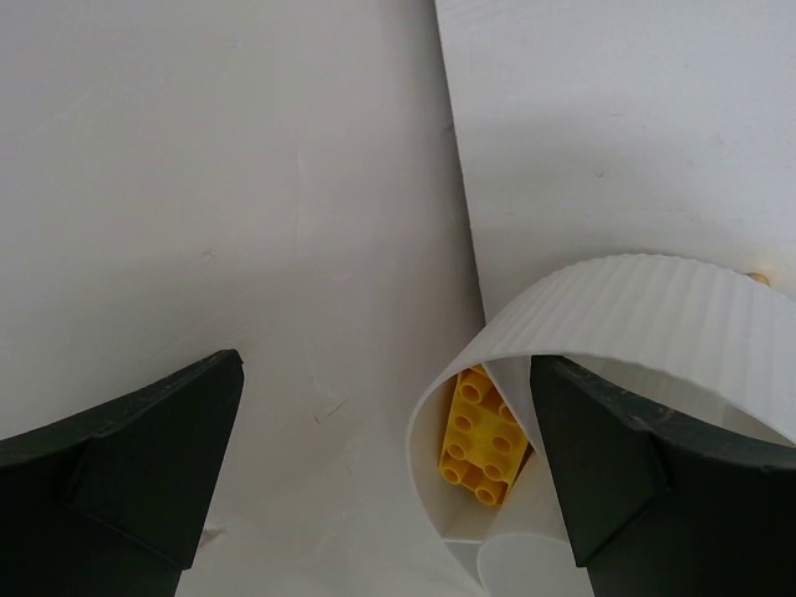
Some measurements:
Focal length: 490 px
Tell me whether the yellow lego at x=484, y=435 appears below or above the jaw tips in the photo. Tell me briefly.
The yellow lego at x=484, y=435 appears below the jaw tips in the photo.
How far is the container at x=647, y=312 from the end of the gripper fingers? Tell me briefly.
The container at x=647, y=312 lies roughly 77 mm from the fingertips.
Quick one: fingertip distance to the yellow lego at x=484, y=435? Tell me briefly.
The gap from the gripper tips to the yellow lego at x=484, y=435 is around 66 mm.
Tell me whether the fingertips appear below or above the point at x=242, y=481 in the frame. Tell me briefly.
In the frame, the fingertips are above the point at x=242, y=481.
